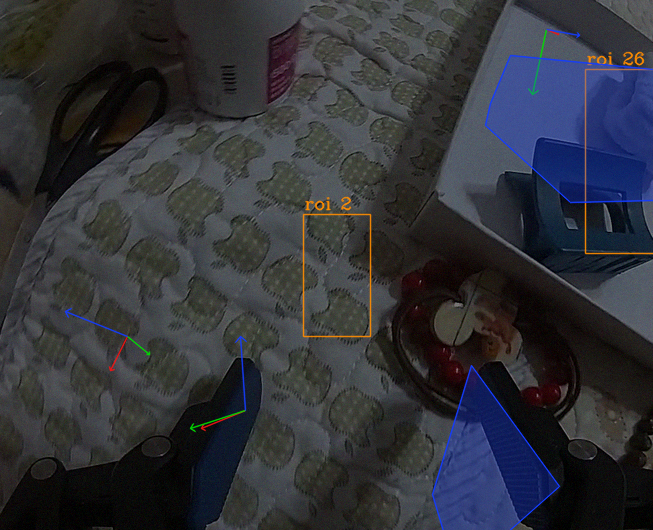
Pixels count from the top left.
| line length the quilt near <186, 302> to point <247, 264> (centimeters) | 2.6 |
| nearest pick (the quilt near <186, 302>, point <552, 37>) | quilt near <186, 302> |
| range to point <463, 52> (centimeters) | 19.4 |
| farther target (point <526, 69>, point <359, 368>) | point <526, 69> |
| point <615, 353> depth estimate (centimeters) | 15.0 |
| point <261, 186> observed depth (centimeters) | 14.7 |
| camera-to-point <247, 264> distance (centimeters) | 14.5 |
